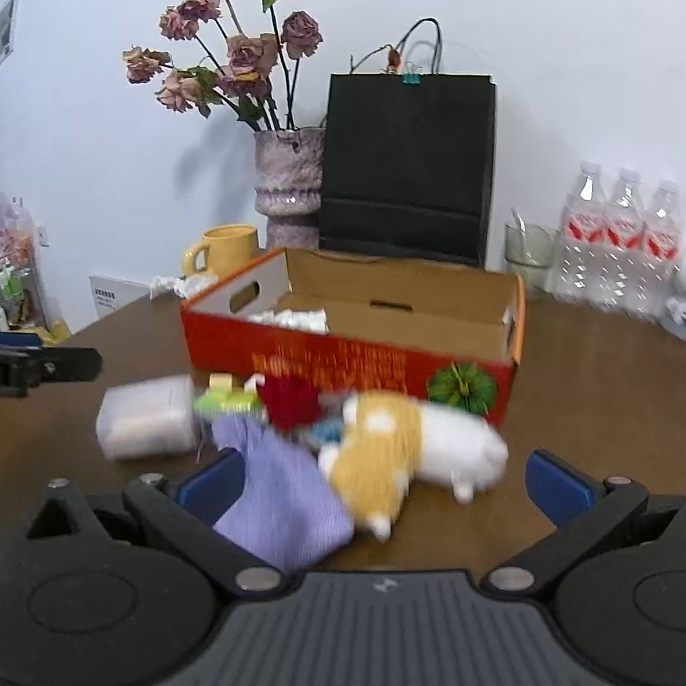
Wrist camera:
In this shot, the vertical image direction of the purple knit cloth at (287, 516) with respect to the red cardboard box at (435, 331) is down.
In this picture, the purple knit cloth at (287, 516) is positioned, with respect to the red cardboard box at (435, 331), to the left.
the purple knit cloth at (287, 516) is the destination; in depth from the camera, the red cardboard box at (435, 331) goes closer
